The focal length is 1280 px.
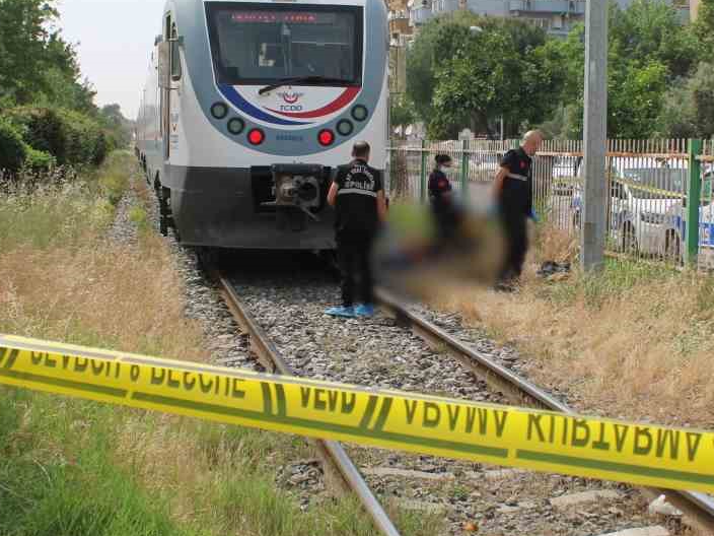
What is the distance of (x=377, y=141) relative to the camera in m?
14.4

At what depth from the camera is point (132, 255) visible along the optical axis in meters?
15.5

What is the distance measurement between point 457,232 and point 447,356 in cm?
637

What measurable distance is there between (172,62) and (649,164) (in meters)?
5.81

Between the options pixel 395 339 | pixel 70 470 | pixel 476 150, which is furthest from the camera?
pixel 476 150

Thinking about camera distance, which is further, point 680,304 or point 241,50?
point 241,50

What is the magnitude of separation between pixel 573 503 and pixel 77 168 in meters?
31.6

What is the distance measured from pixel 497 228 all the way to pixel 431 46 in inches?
2524

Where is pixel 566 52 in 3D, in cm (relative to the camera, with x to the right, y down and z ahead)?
(1177, -1211, 7120)

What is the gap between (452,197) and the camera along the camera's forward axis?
17060 mm

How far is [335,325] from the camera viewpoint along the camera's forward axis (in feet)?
38.8

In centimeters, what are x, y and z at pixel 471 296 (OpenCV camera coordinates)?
(118, 30, 1325)

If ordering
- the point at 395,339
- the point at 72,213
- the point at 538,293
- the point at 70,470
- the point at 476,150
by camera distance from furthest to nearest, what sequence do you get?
1. the point at 476,150
2. the point at 72,213
3. the point at 538,293
4. the point at 395,339
5. the point at 70,470

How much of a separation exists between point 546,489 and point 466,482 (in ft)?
1.40

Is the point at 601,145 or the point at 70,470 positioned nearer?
the point at 70,470

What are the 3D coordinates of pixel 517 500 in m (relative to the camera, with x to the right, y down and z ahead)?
(0.80, 1.15, 6.34)

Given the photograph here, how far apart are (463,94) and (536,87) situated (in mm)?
3988

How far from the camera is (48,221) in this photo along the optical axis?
1492 cm

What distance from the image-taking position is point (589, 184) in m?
13.6

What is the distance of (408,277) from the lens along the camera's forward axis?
49.4 ft

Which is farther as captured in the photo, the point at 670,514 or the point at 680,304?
the point at 680,304

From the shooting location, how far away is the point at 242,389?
320cm

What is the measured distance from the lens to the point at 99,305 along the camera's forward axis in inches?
410
